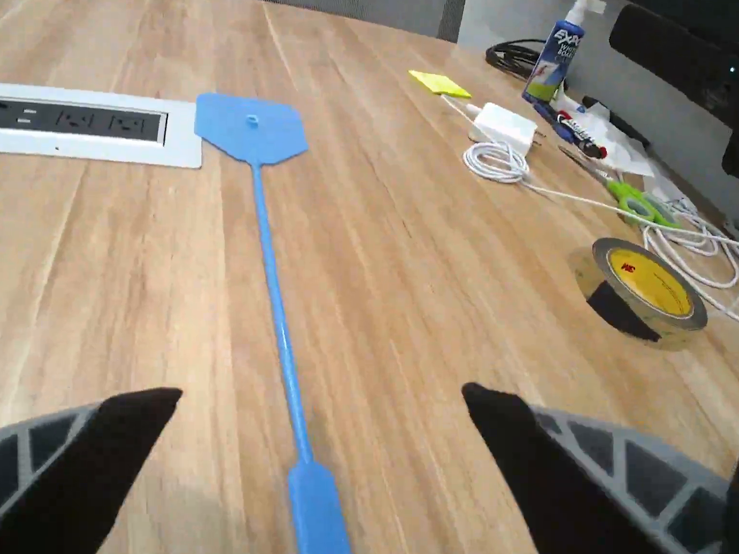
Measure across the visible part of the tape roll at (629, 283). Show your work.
Real span ≈ 10.4 cm
Opposite edges: (586, 250), (690, 336)
Span in the image = sqrt((690 - 586)^2 + (336 - 250)^2) = 135 px
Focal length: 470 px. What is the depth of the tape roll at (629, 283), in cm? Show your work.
Distance from the camera = focal length * real span / span in the image = 470 * 10.4 / 135 = 36.2 cm
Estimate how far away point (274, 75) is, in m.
0.55
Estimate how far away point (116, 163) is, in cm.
34.7
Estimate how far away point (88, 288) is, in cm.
25.4
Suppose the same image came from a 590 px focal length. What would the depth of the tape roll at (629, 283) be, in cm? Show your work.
Distance from the camera = focal length * real span / span in the image = 590 * 10.4 / 135 = 45.5 cm
